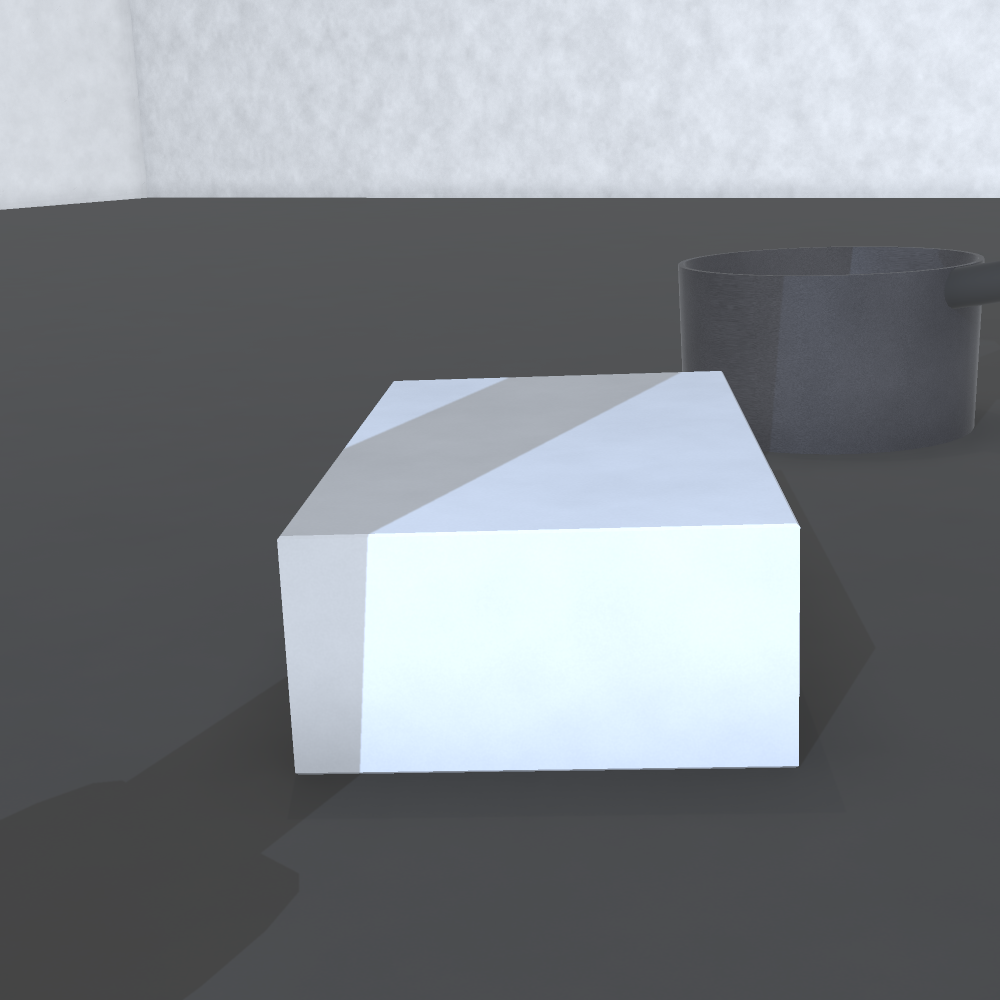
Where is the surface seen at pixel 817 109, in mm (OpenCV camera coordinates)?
(618, -760, 3019)

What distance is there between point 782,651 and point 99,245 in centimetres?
232.8

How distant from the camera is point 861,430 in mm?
821

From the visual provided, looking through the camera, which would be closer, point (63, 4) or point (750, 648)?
point (750, 648)

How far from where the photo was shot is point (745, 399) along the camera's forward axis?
83.9 centimetres

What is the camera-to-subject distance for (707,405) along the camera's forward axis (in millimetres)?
593

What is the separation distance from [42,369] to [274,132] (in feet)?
9.432

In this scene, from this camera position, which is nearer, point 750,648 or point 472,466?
point 750,648

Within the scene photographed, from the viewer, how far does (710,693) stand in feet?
1.422

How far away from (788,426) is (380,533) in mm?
445

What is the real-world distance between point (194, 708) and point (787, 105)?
277.3 cm

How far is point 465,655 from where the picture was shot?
435 mm

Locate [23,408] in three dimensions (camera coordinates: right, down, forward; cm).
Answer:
(-32.8, -6.3, 106.8)

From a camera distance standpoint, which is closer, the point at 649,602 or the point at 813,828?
the point at 813,828

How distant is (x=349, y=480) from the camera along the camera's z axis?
494 millimetres

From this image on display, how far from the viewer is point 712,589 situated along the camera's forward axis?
0.426 meters

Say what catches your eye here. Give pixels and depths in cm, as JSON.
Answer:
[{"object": "box", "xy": [545, 583], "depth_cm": 42.8}]

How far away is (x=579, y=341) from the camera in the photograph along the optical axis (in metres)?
1.272
